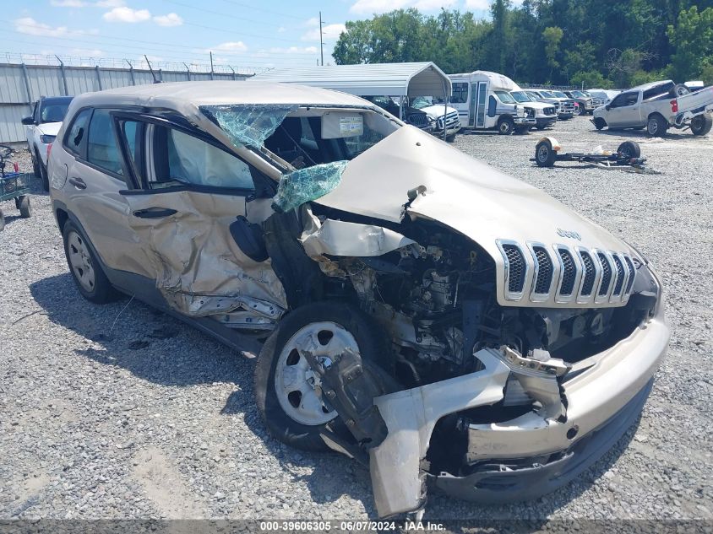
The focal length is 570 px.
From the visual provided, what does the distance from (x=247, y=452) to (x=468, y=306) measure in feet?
5.06

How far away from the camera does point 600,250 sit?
3352mm

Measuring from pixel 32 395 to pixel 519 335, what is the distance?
3303 millimetres

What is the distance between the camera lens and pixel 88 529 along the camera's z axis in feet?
9.13

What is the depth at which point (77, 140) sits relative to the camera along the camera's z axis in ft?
17.4

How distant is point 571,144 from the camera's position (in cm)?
2134

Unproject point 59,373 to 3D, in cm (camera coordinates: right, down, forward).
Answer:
(-221, 79, 426)

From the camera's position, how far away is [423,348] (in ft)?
11.0

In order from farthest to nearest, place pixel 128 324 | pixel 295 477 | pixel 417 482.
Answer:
pixel 128 324, pixel 295 477, pixel 417 482

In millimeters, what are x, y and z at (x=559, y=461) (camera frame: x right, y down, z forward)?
(956, 915, 2689)

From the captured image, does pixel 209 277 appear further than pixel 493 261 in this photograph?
Yes

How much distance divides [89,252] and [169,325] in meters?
1.02

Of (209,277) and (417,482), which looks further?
(209,277)

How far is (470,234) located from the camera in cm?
294

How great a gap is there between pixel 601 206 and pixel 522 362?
8.34m

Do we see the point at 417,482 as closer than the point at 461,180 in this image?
Yes

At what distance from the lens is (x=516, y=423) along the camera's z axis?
2.66m

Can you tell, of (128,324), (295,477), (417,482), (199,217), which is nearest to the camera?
(417,482)

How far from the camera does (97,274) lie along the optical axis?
5.22 meters

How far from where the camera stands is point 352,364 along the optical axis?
2957mm

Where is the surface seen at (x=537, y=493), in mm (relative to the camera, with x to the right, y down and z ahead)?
(870, 1087, 2741)

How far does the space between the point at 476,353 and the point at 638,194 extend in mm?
9943

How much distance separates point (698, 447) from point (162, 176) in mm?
4038
